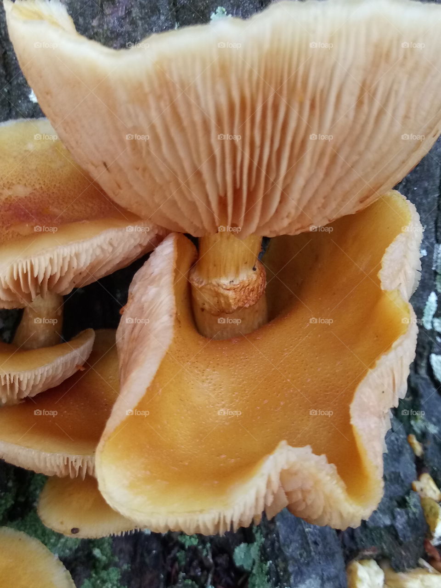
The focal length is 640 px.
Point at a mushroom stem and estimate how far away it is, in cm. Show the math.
Position in the image: (228, 285)
Edge pixels: (228, 231), (228, 337)
Size in the image = 337 - 231 = 106 px
Actual size ≈ 2.5 cm
Distance = focal length * actual size / size in the image = 640 * 2.5 / 106 = 15.1 cm
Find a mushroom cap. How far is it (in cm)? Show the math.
Position in the image: (265, 382)
Edge pixels: (121, 511), (420, 239)
Size in the image = sqrt((420 - 121)^2 + (511 - 239)^2) = 404 px
Actual size ≈ 8.4 cm
Distance = focal length * actual size / size in the image = 640 * 8.4 / 404 = 13.3 cm
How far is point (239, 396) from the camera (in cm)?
14.1
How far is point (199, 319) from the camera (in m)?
0.16
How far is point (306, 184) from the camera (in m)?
0.12
